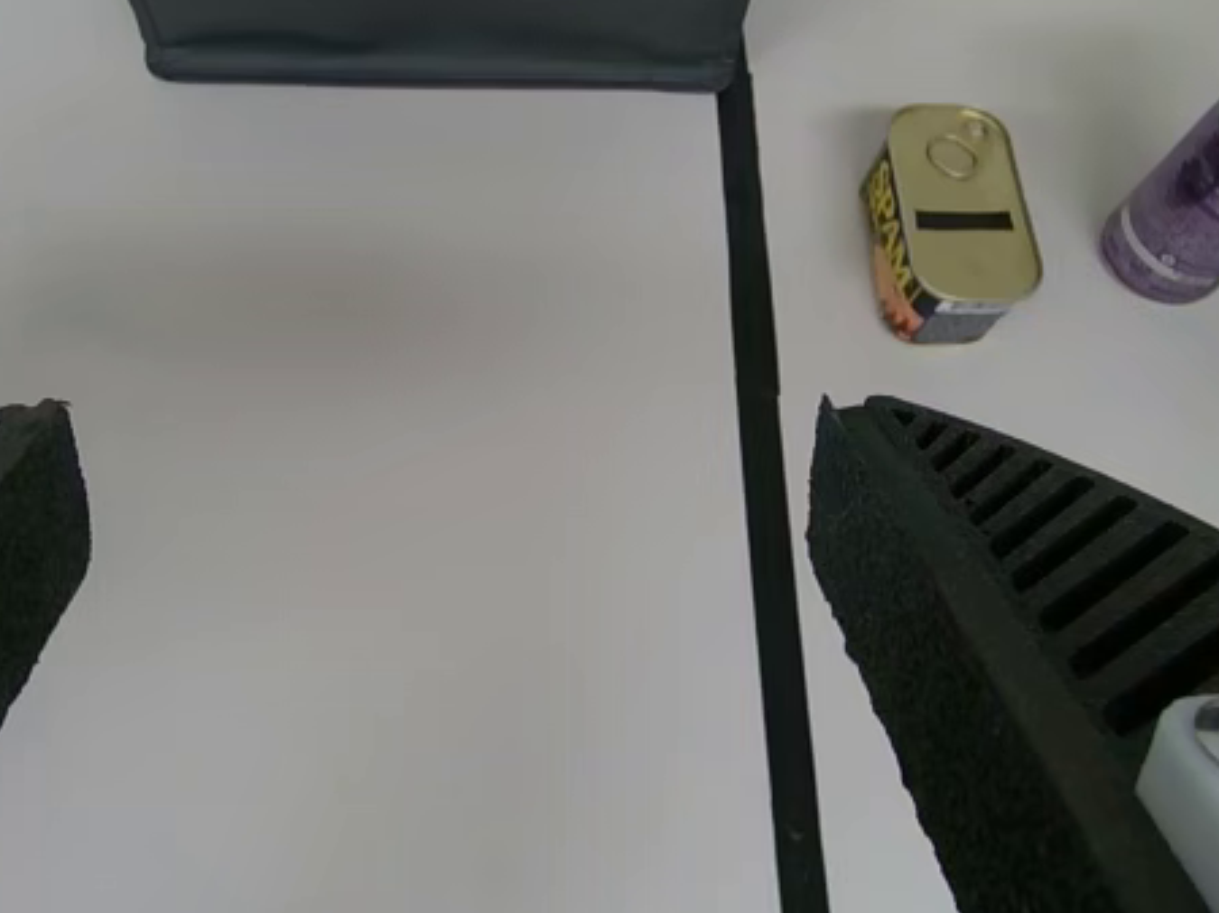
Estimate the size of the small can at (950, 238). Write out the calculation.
Actual span: about 11.0 cm
Endpoints: (924, 107), (971, 340)
Span in pixels = sqrt((971 - 924)^2 + (340 - 107)^2) = 238 px
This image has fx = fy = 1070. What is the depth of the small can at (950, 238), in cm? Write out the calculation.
Distance from the camera = focal length * actual span / span in pixels = 1070 * 11.0 / 238 = 49.5 cm
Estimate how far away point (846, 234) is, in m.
0.505
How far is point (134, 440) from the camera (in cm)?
45.6
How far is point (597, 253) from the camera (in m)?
0.499
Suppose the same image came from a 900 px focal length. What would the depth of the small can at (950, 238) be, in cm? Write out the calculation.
Distance from the camera = focal length * actual span / span in pixels = 900 * 11.0 / 238 = 41.6 cm
